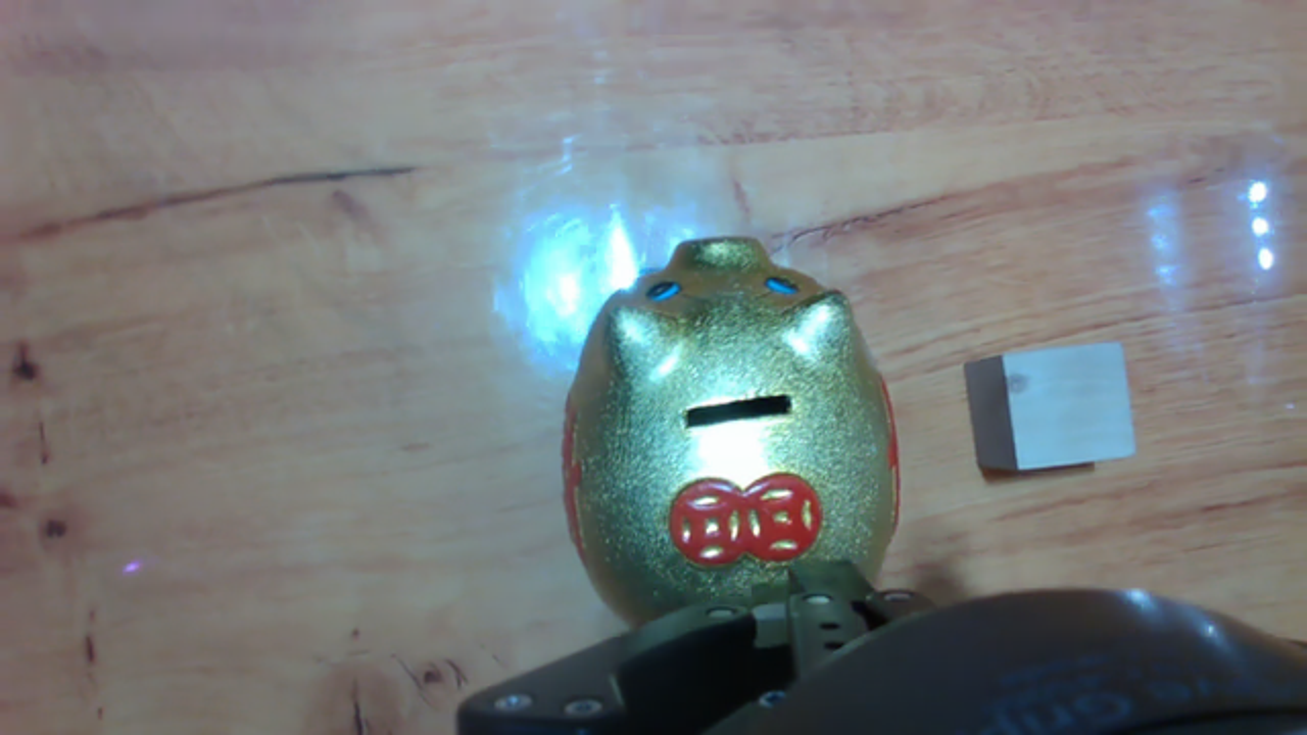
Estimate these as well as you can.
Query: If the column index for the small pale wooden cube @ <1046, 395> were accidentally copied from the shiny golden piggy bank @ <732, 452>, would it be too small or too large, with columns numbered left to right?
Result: Too small
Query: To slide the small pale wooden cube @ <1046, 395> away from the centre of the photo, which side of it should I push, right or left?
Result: Left
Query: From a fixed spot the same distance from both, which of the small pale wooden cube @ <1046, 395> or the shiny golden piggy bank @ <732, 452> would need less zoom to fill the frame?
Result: The shiny golden piggy bank
